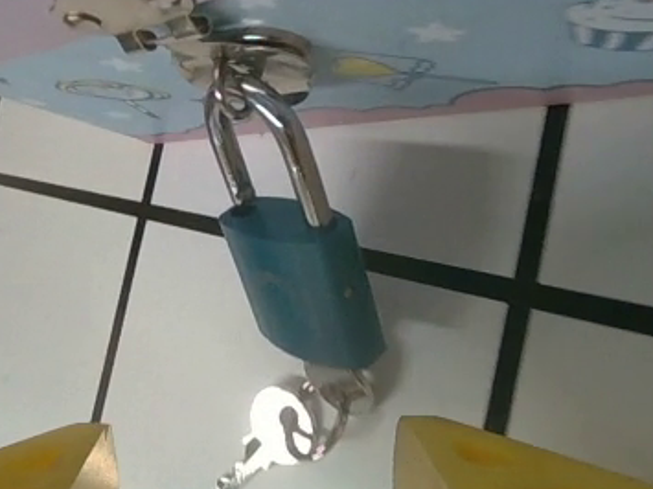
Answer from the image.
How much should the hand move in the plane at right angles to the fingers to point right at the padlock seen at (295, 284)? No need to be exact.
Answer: 0.01 metres to the right, 0.01 metres up
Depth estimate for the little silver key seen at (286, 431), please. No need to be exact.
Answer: 0.14 metres
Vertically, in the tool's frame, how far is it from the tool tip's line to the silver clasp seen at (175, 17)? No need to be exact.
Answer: 0.05 metres up
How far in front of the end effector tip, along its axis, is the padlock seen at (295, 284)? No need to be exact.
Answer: 0.02 metres
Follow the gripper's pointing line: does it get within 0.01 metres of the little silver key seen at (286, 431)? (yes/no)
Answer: no
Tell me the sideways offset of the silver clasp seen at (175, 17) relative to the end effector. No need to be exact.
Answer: 0.01 metres to the left
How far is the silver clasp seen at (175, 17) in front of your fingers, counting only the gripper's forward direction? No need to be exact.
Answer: 0.02 metres
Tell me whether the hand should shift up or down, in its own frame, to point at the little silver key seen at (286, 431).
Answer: down
